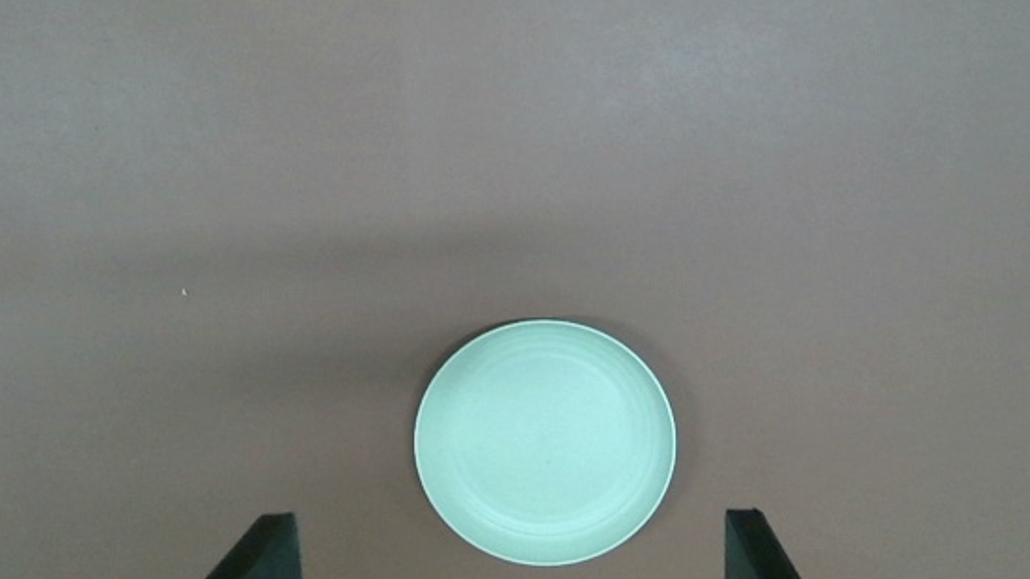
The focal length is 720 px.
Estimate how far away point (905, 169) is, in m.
0.593
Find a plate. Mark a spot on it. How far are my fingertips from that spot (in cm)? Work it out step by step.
Where the fingertips would meet: at (513, 523), depth ~ 16.4 cm
Plate: at (545, 430), depth ~ 63.3 cm
Forward = object depth - fingertip depth = 63.3 - 16.4 = 46.9 cm
Right of the fingertips ~ -0.2 cm
Down from the fingertips ~ 8.9 cm
Total distance = sqrt(forward**2 + right**2 + down**2) = sqrt(46.9**2 + (-0.2)**2 + 8.9**2) = 47.7 cm
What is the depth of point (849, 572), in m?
0.661
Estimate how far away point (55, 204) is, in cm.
60.8
